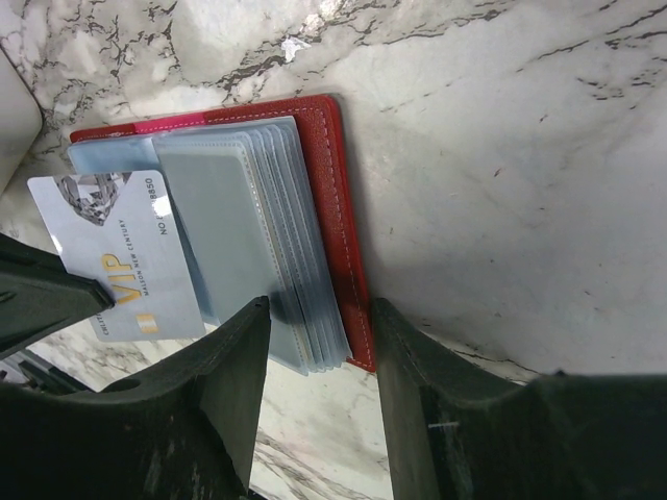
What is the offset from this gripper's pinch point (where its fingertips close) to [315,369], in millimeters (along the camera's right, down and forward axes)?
(-3, 25, 9)

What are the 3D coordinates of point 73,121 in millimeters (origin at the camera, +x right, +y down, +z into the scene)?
(-132, -66, 203)

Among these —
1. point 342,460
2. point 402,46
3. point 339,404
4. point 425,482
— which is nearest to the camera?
point 425,482

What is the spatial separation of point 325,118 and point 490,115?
46 mm

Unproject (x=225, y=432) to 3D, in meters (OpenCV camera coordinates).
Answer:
(-0.025, 0.040, 0.090)

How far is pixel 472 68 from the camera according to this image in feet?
0.317

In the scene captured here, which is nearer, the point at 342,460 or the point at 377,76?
the point at 377,76

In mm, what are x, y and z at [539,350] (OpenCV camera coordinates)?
(62, 30, 124)

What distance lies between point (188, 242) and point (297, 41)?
0.316 feet

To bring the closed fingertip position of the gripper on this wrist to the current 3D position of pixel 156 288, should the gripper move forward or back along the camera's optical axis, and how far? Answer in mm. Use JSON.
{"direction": "forward", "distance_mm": 34}

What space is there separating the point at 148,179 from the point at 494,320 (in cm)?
13.6

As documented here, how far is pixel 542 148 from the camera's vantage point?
0.097m

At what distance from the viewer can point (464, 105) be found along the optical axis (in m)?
0.102

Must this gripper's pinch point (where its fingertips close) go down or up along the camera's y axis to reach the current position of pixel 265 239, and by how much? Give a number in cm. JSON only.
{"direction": "up", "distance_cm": 2.4}

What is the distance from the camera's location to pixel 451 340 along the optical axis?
0.141 m

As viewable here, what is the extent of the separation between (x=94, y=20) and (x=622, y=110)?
183 millimetres

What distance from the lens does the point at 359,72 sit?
0.112 metres

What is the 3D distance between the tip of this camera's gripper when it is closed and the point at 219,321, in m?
0.068

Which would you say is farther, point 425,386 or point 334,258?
point 334,258

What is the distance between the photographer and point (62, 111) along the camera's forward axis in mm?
204

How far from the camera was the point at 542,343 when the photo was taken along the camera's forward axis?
0.401 ft

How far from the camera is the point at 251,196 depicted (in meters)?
0.128

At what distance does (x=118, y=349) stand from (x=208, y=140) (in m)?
0.277

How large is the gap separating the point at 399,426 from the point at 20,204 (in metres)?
0.331

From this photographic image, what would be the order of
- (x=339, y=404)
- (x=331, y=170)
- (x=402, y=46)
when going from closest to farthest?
(x=402, y=46)
(x=331, y=170)
(x=339, y=404)

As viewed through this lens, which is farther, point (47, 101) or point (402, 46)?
point (47, 101)

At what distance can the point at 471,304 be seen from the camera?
12.9cm
